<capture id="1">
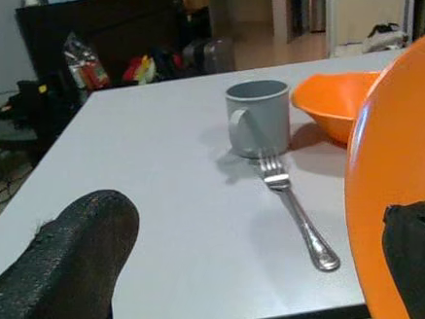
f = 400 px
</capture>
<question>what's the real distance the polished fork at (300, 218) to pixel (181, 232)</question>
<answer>4 in</answer>
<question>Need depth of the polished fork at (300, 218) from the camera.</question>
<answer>14 in</answer>
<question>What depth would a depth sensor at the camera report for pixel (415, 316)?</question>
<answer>3 in</answer>
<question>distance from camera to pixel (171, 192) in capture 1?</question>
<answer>18 in</answer>
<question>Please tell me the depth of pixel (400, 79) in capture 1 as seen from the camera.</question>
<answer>7 in</answer>
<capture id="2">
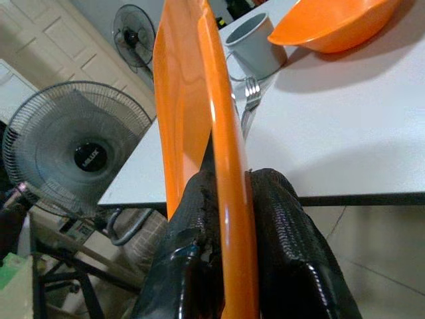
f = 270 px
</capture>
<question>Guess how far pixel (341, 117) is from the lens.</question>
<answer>11 in</answer>
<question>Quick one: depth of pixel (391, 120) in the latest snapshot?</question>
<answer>9 in</answer>
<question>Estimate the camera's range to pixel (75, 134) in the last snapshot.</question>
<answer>33 in</answer>
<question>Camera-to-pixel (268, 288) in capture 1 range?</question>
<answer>12 in</answer>
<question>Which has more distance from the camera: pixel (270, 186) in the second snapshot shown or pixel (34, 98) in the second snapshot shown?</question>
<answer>pixel (34, 98) in the second snapshot shown</answer>
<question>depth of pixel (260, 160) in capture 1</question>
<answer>19 in</answer>
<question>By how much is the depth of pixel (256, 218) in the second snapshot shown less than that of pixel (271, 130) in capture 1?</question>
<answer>16 in</answer>
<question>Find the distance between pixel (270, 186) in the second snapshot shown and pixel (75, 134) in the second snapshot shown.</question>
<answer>35 in</answer>
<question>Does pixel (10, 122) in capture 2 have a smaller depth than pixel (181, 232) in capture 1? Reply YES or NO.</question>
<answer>NO</answer>
